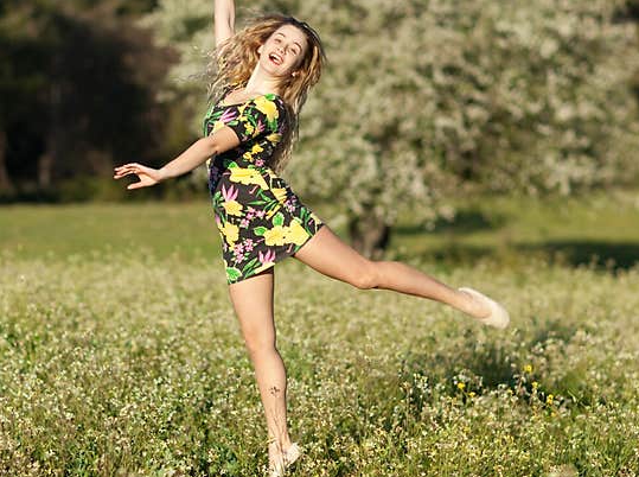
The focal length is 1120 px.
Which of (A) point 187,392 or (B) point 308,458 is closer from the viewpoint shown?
(B) point 308,458

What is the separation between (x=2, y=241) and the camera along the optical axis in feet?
98.4

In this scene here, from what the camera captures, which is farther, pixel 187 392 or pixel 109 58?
pixel 109 58

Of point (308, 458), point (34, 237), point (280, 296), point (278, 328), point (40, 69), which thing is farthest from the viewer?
point (40, 69)

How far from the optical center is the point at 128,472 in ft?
20.3

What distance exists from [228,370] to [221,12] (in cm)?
277

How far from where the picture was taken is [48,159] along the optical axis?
6511 cm

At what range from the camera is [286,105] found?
673 centimetres

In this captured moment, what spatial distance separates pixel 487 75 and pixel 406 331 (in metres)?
14.0

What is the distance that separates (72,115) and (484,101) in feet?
152

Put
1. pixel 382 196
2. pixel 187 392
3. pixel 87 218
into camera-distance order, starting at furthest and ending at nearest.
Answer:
1. pixel 87 218
2. pixel 382 196
3. pixel 187 392

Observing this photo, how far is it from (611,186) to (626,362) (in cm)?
1729

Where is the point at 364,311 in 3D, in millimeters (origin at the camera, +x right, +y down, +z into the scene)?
(494, 803, 12356)

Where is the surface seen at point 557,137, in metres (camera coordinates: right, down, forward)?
(5.21, -2.22, 24.80)

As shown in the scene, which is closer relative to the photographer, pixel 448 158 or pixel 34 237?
pixel 448 158

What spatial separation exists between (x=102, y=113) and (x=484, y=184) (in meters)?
45.1

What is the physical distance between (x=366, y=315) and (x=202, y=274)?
442cm

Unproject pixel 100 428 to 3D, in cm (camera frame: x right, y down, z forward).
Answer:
(-138, 120, 697)

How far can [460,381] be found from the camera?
8.68 metres

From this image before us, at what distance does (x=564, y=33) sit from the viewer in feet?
80.8

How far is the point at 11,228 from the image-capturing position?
35387 mm

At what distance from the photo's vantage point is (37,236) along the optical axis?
32.4 meters

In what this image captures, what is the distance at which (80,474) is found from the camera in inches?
247
